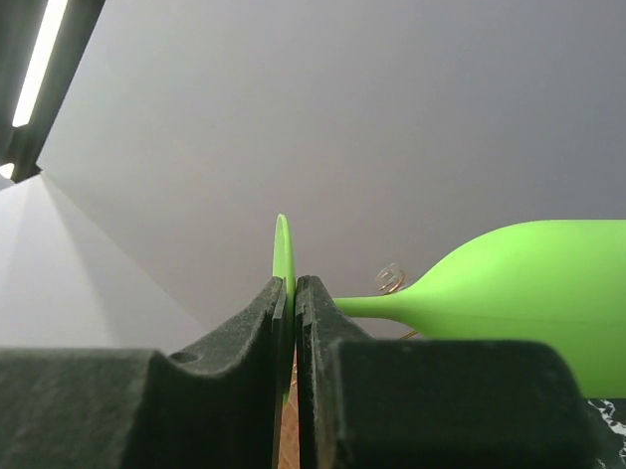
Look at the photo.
Estimate the distance between the camera and the surface at (346,124).
Answer: 65.7 cm
Estimate the distance between the camera and the surface at (576,254).
Answer: 14.7 cm
Estimate the distance between the camera and the surface at (143,117).
Answer: 80.9 cm
Estimate the distance between the camera and the surface at (563,214).
Answer: 59.8 cm
Estimate the distance between the camera and the surface at (0,239).
Answer: 86.1 cm
Estimate the distance between the camera and the surface at (410,177).
Answer: 66.2 cm
Looking at this photo, what's the depth of the surface at (599,204)?
Answer: 57.1 cm
